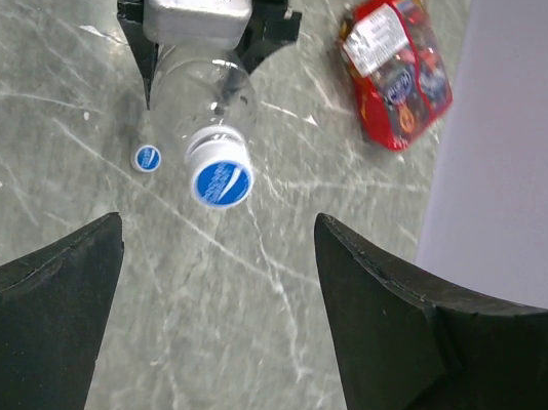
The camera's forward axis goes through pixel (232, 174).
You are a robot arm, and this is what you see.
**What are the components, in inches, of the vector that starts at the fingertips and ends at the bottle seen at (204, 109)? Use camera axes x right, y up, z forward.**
-0.3, 2.0, 2.0

